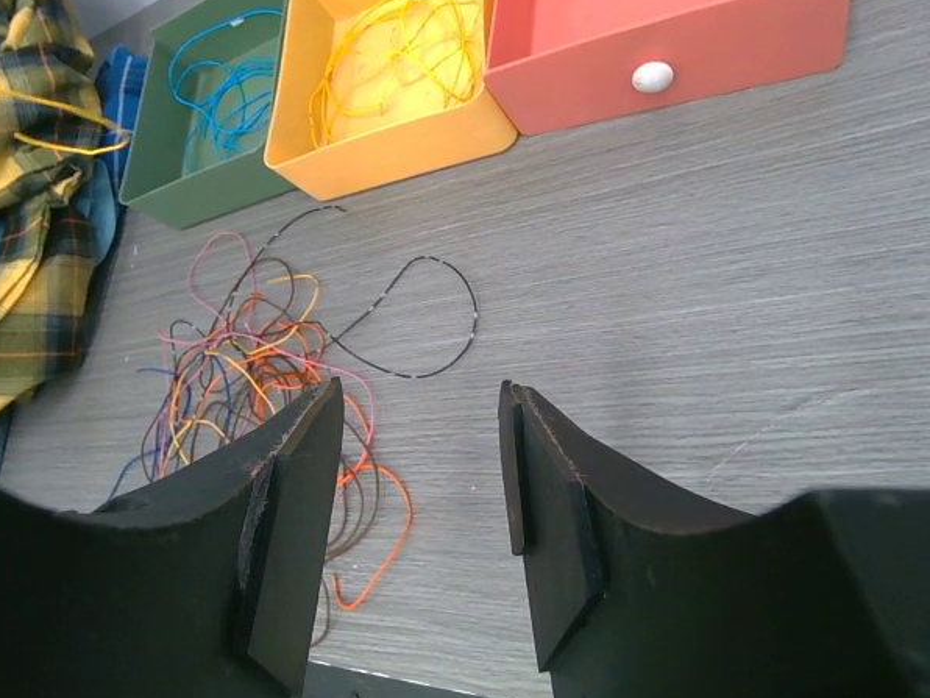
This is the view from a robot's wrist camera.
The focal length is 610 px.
With the camera unmoved, the horizontal direction the green tray at column 161, row 189 must move in to be centred is right.
Which way the yellow tray at column 415, row 138 moves to reach the green tray at column 161, row 189, left or right in the image: left.
